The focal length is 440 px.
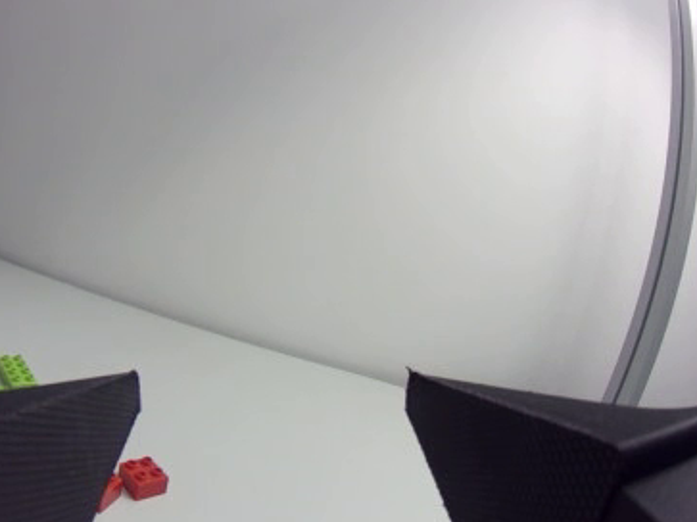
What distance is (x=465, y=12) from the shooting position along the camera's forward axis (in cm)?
74.3

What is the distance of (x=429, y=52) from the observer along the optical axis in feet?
2.461

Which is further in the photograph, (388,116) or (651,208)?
(651,208)

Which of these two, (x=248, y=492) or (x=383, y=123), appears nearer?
(x=248, y=492)

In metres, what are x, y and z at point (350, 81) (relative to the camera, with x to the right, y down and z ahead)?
(0.011, -0.325, 0.748)

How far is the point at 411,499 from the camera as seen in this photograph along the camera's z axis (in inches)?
16.41

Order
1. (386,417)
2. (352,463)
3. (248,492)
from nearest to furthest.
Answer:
1. (248,492)
2. (352,463)
3. (386,417)

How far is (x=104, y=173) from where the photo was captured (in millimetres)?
739

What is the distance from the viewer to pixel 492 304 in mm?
815

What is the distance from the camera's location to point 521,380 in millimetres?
838

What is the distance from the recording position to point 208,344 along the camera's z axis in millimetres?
696

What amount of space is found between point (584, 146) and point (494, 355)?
0.465 meters

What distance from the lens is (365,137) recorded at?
0.763 meters

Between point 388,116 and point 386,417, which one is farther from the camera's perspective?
point 388,116

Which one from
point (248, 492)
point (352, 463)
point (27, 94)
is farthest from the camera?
point (27, 94)

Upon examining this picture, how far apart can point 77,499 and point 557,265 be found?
888mm

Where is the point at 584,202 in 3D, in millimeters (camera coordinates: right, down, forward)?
(491, -120, 802)

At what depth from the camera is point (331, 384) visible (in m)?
0.698

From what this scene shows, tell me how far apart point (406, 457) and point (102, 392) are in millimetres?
503

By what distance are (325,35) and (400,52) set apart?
142 millimetres

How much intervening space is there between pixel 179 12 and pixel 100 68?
195 millimetres

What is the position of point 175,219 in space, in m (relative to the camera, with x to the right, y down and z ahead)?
(-0.316, -0.078, 0.759)

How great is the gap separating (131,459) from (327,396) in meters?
0.372
